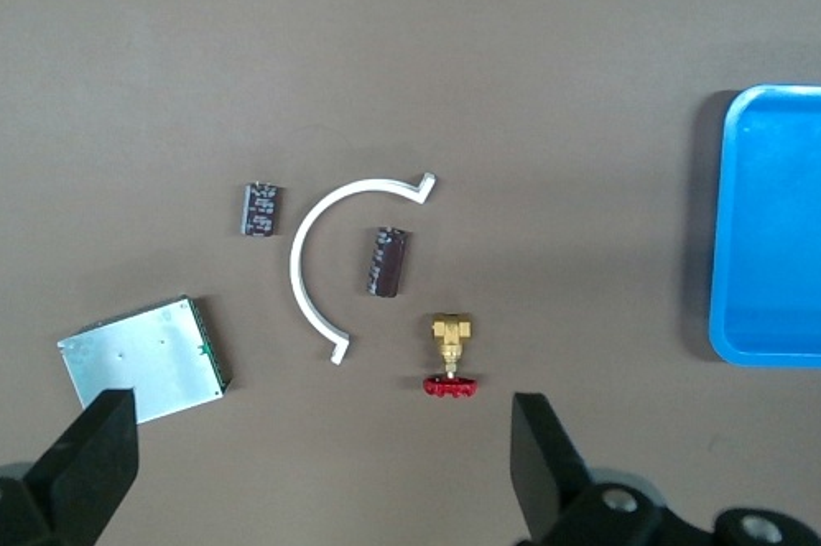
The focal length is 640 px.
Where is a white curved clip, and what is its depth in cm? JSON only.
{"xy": [367, 186], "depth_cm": 58.9}
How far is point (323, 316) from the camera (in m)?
0.622
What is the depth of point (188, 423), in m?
0.632
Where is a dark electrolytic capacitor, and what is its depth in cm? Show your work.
Position in the image: (385, 270)
Edges: (380, 296), (394, 229)
Span in pixels = √((394 - 380)² + (296 - 229)²) = 68 px
Real span ≈ 6.4 cm
Depth = focal length · real span / span in pixels = 640 · 6.4 / 68 = 60.2 cm
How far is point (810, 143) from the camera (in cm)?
60.4
